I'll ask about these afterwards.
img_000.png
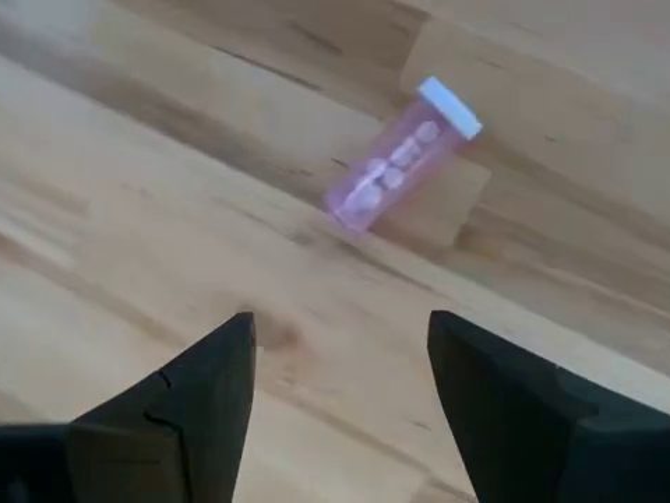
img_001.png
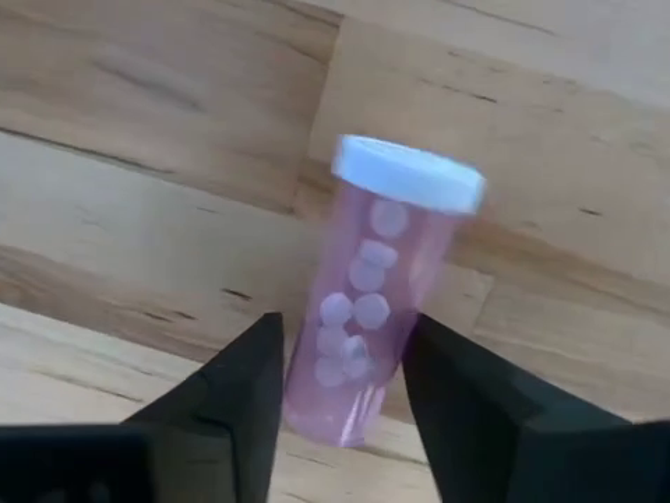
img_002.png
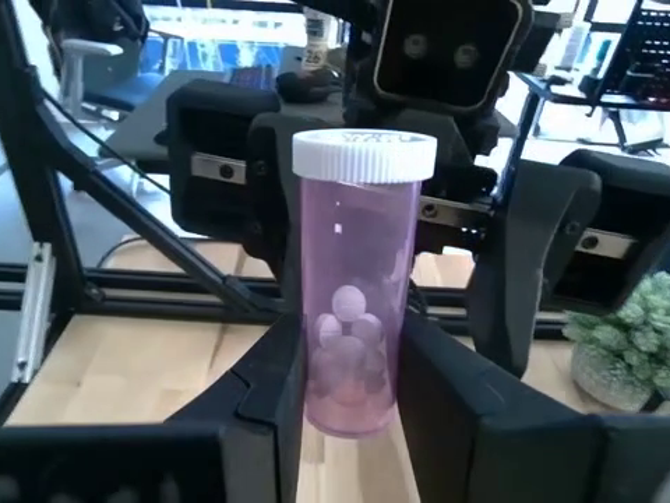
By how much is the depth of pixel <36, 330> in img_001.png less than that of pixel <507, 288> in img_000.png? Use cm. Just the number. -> 8.2
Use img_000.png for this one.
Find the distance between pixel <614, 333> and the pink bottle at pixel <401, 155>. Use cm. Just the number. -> 11.4
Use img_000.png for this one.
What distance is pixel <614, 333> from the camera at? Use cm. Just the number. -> 19.3
